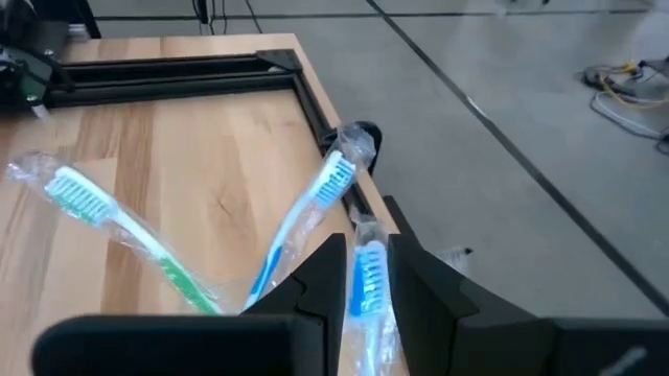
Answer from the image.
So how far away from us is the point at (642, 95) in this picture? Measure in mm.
Maybe 2494 mm.
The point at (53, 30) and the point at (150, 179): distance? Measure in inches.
That's roughly 13 in.
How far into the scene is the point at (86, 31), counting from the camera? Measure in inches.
20 in or so.
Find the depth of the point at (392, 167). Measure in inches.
66 in from the camera.
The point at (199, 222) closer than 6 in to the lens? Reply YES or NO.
NO
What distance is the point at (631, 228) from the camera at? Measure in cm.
Estimated at 161 cm.
